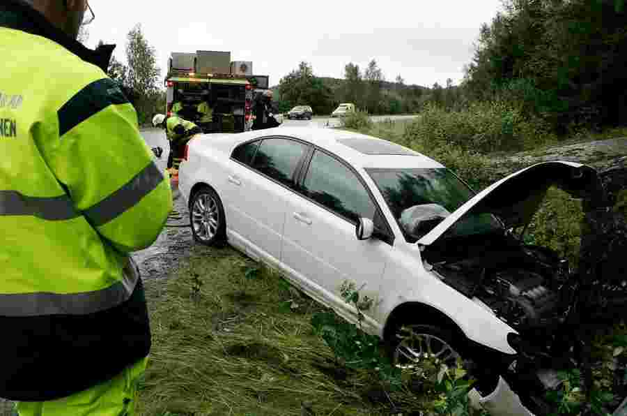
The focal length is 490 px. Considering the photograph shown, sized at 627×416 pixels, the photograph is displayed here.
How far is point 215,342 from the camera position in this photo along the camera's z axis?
10.8ft

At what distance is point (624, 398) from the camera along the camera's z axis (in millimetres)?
2232

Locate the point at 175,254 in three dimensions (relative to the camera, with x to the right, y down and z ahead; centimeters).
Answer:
(-149, 50, 528)

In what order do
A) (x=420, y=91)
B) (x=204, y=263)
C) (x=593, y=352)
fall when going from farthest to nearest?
(x=420, y=91)
(x=204, y=263)
(x=593, y=352)

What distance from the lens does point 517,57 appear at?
1586cm

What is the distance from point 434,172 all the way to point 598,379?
7.30 ft

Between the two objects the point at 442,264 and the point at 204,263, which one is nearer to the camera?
the point at 442,264

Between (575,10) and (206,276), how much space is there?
26.4 ft

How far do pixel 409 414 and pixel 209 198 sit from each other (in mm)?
3396

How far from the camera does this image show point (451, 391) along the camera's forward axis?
7.08 ft

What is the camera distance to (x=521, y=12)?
15.9 metres

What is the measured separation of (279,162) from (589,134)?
25.1ft

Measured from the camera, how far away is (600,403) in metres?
2.17

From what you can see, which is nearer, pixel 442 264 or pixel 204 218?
pixel 442 264

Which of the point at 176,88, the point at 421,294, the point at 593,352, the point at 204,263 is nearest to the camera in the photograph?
the point at 593,352

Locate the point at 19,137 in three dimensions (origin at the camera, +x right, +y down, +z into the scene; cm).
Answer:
(-70, -17, 115)

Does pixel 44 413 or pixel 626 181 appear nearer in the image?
pixel 44 413

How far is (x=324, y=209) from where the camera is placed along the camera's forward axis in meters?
4.02

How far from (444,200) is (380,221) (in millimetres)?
661

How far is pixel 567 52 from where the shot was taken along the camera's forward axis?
31.2ft

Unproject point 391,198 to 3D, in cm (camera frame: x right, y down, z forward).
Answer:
(61, -7, 375)

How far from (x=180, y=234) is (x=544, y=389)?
4539 millimetres

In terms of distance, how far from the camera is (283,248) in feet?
14.2
